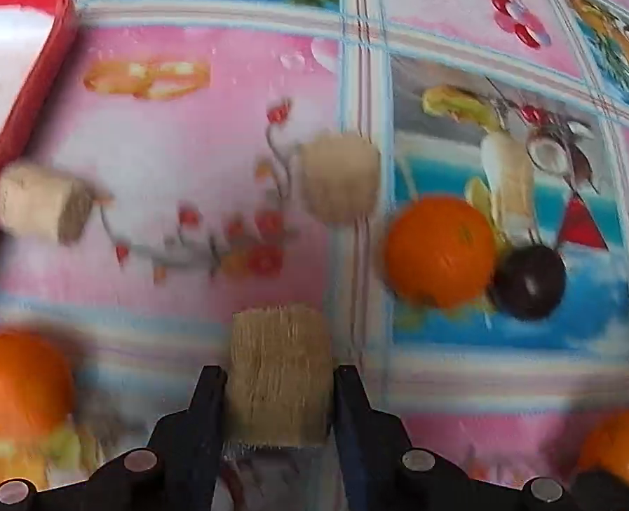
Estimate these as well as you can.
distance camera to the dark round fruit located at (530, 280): 12.9 centimetres
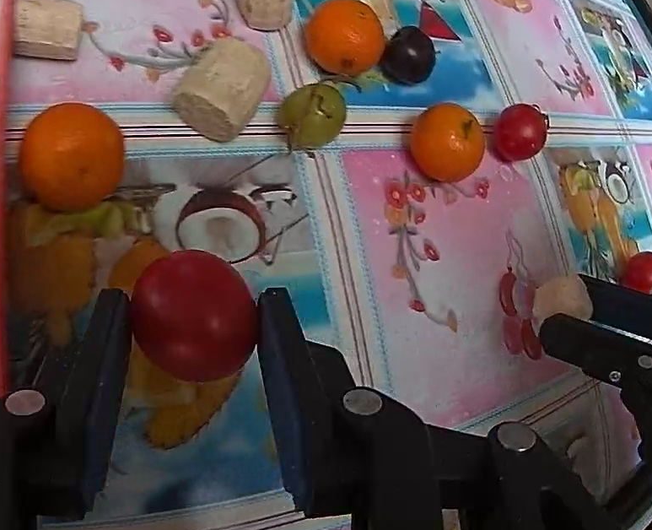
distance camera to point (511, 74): 29.8 centimetres
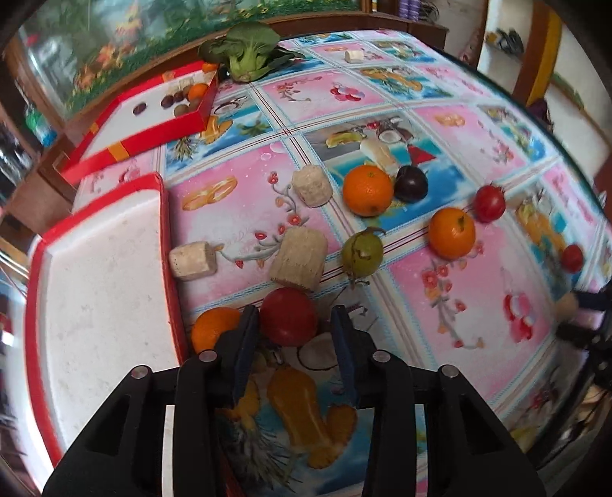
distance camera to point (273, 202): 17.8 centimetres
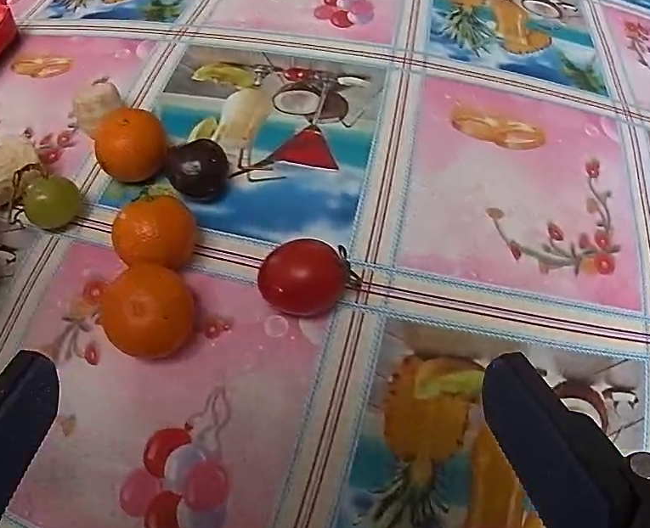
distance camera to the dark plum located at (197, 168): 22.2 centimetres
